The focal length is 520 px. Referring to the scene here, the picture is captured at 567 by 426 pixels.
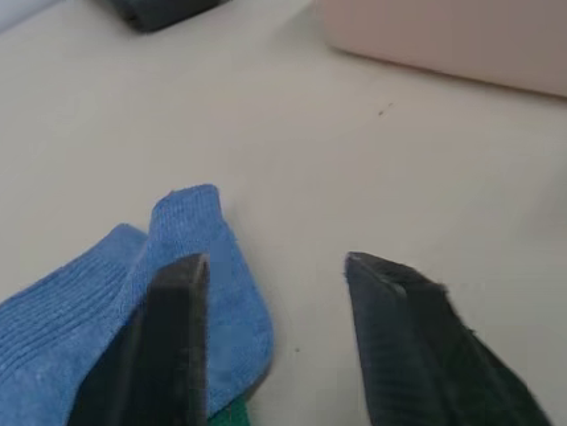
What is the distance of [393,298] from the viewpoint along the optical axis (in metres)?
0.078

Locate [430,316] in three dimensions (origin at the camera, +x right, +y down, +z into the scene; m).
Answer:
(0.020, 0.014, 0.074)

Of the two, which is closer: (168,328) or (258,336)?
(168,328)

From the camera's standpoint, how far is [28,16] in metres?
0.576

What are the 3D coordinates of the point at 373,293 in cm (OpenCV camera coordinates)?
(1.5, 1.3, 8.7)

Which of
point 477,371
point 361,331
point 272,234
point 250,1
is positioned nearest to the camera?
point 477,371

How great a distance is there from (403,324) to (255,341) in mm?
83

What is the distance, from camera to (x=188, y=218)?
0.181 metres

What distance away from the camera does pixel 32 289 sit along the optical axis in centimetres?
17.7

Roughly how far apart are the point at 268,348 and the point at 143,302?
78 mm

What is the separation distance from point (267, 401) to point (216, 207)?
0.074 m

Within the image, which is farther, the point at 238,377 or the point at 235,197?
the point at 235,197

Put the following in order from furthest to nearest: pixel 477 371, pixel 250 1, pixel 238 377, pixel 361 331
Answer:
1. pixel 250 1
2. pixel 238 377
3. pixel 361 331
4. pixel 477 371

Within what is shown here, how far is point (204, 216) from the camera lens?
0.601ft

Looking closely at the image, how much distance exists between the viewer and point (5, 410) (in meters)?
0.150

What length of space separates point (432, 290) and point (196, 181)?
0.554 ft

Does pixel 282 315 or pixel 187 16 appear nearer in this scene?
pixel 282 315

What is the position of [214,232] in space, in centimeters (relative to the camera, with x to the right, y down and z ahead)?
(-2.4, 0.7, 17.9)

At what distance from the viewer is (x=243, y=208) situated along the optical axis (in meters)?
0.212

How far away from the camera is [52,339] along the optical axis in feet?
0.555

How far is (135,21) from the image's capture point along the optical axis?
0.395m

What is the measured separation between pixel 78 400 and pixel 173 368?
13 mm
